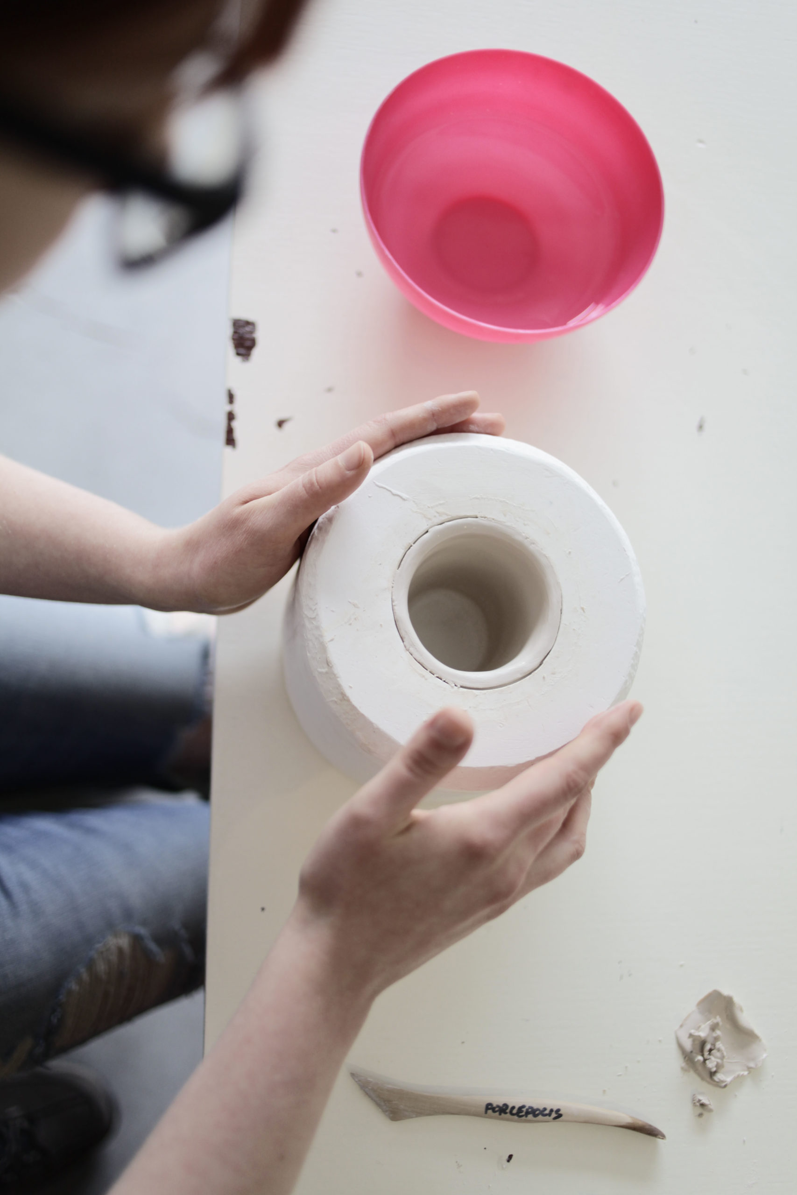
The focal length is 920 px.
the wooden pottery tool seen at (x=488, y=1108) or point (x=688, y=446) in front ... the wooden pottery tool seen at (x=488, y=1108)
camera depth of the pink plastic bowl seen at (x=509, y=194) ... 53 cm
depth to the dried clay crumb seen at (x=719, y=1040) ... 49 cm
foreground pick, point (x=731, y=268) vs point (x=17, y=1022) ... point (x=17, y=1022)
point (x=689, y=971) z-depth ... 49 cm
